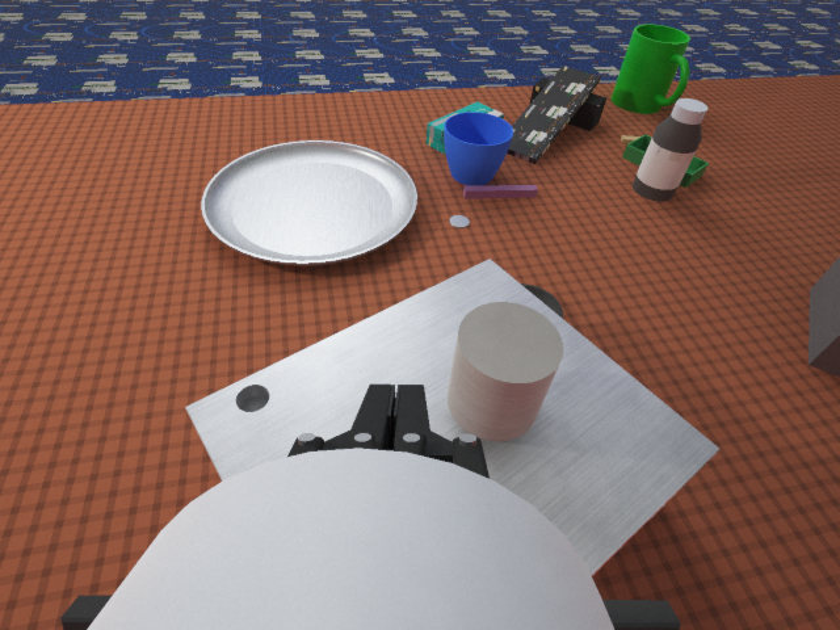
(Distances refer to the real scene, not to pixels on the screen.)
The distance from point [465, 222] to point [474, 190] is 0.048 m.
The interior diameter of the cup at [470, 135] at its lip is 0.071 m.
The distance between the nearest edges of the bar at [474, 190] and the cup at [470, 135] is 0.010 m.
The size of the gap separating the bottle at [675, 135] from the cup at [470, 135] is 0.148 m.
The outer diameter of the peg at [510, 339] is 0.051 m.
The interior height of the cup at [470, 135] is 0.052 m.
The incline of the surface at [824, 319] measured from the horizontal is 90°.
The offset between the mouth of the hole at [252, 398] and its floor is 0.012 m.
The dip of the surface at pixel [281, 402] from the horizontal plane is 0°.
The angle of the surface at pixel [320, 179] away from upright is 90°.
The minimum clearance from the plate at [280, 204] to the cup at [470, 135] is 0.049 m.
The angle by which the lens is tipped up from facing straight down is 43°.
